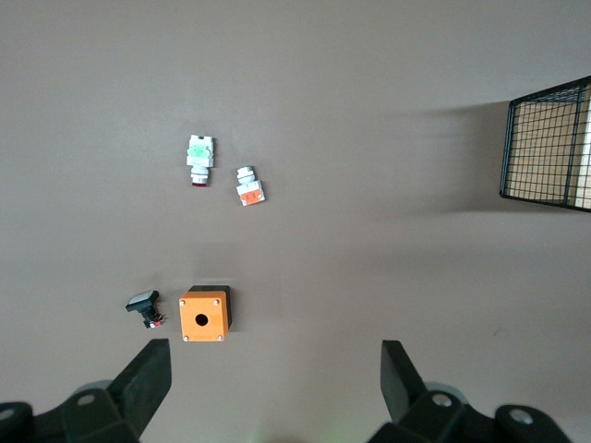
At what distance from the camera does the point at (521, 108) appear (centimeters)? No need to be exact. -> 57
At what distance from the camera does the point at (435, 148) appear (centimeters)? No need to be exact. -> 59
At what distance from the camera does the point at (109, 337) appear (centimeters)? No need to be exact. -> 68
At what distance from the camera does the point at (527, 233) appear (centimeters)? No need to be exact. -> 61
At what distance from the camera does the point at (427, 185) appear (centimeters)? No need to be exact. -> 61
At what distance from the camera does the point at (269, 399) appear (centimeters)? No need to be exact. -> 69
